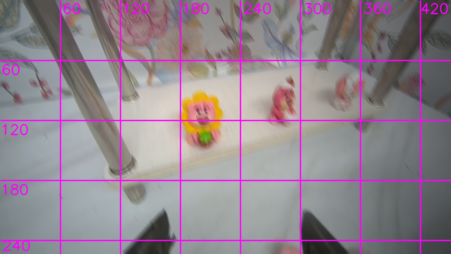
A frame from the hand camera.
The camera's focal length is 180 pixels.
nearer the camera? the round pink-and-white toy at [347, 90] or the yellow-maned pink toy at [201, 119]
the yellow-maned pink toy
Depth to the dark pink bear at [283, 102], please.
28.5 cm
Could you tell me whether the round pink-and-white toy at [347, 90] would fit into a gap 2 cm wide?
no
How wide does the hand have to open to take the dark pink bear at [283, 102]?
3.4 cm
